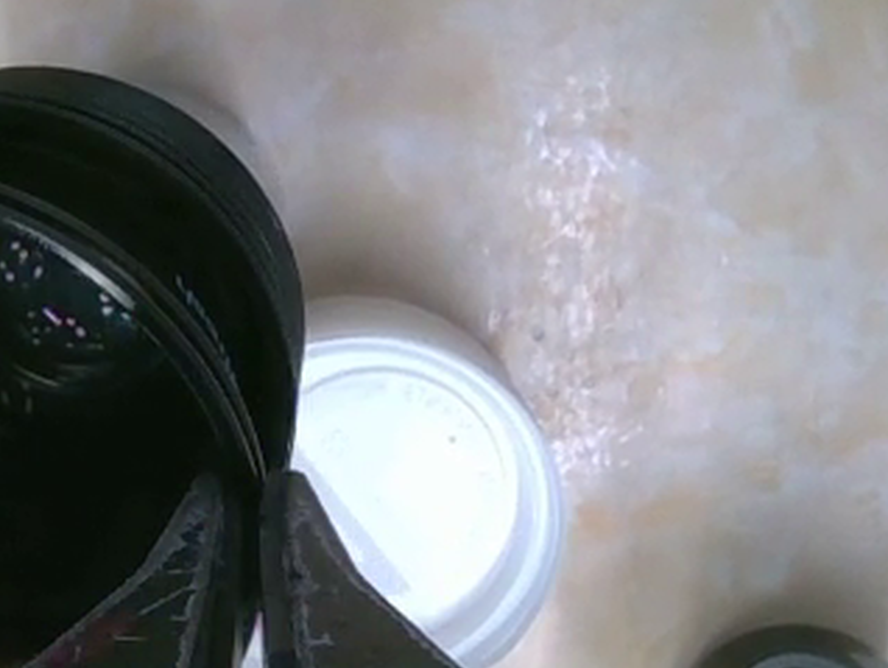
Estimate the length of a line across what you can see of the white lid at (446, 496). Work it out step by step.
Real span ≈ 8.9 cm
Opposite edges: (318, 303), (530, 621)
Apparent span = √((530 - 318)² + (621 - 303)²) = 382 px
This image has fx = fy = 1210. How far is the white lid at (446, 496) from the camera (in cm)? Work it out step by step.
Distance = focal length × real span / apparent span = 1210 × 8.9 / 382 = 28.2 cm
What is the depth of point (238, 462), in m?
0.141
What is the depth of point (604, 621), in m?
0.332
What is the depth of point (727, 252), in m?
0.301
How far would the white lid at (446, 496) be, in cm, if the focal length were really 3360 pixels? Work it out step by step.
Distance = focal length × real span / apparent span = 3360 × 8.9 / 382 = 78.3 cm
